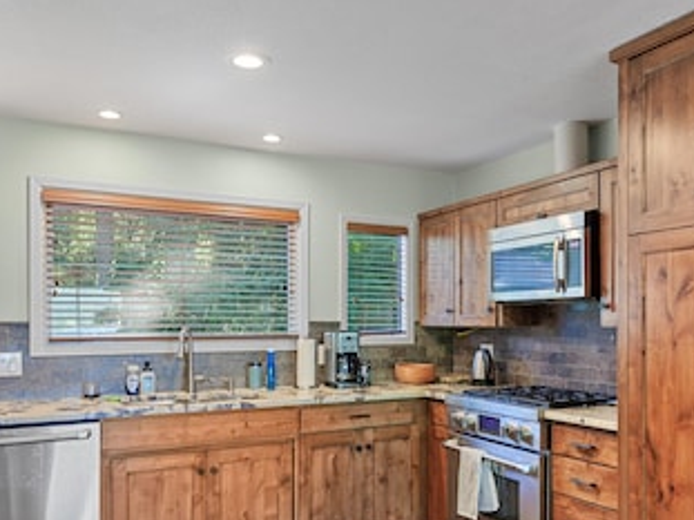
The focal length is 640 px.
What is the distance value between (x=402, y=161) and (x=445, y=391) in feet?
5.57

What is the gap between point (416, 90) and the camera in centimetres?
326

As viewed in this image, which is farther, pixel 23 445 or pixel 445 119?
pixel 445 119

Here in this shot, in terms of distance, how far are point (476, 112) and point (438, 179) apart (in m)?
1.37

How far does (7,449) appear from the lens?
9.69ft

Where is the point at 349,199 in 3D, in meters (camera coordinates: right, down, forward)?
(0.03, -0.40, 4.59)

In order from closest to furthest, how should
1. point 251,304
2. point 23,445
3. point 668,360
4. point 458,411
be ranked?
point 668,360
point 23,445
point 458,411
point 251,304

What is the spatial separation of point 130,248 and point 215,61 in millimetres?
1478

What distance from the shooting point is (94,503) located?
10.1 feet

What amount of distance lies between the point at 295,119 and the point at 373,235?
1238 mm

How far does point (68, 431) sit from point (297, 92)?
1969mm

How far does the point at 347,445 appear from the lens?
12.1ft

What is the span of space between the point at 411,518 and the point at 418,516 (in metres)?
0.05

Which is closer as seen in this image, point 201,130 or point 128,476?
point 128,476

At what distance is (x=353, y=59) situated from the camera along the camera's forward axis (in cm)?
290

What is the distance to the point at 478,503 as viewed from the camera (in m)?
3.20

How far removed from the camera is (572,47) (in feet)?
9.00

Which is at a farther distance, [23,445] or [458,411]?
[458,411]

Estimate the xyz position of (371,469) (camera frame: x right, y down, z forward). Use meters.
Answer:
(0.15, 1.27, 3.75)

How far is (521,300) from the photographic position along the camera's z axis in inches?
143

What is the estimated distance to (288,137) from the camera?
4043mm

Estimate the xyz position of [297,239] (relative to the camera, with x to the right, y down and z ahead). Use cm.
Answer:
(-32, -11, 440)

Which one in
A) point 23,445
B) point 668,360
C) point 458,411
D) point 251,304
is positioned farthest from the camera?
point 251,304
